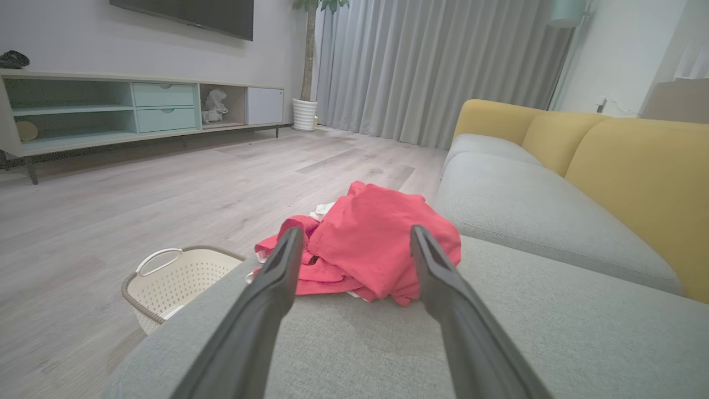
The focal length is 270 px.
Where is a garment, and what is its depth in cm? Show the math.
Pixel: (370, 243)
Edges: (310, 293), (423, 198)
Size in the image = sqrt((423 - 310)**2 + (293 - 198)**2) = 148 px
Actual size ~ 16.3 cm
Distance from the camera = focal length * actual size / size in the image = 270 * 16.3 / 148 = 29.7 cm
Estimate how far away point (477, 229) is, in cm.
65.1
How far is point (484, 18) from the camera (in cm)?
306.4
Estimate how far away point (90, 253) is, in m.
0.865
